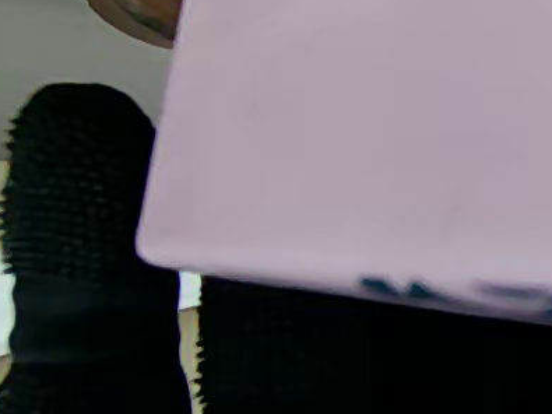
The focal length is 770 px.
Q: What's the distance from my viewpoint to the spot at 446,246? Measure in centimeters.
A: Approx. 7.1 cm.
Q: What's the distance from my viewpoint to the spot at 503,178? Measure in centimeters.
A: Approx. 6.8 cm.
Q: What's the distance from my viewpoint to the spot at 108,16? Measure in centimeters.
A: Approx. 24.2 cm.
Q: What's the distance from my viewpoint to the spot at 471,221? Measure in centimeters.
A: Approx. 7.0 cm.
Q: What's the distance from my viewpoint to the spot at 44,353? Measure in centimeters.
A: Approx. 11.1 cm.
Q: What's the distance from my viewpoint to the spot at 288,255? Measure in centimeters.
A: Approx. 8.7 cm.
